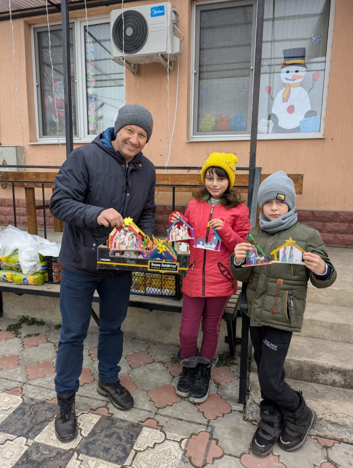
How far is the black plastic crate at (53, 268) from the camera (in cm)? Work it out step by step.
Opposite edges: (53, 257), (54, 283)
Physical size ≈ 26.4 cm
Size in the image = sqrt((54 - 53)^2 + (283 - 257)^2) = 26 px
Focal length ≈ 310 px
Depth = focal length * physical size / size in the image = 310 * 26.4 / 26 = 314.8 cm
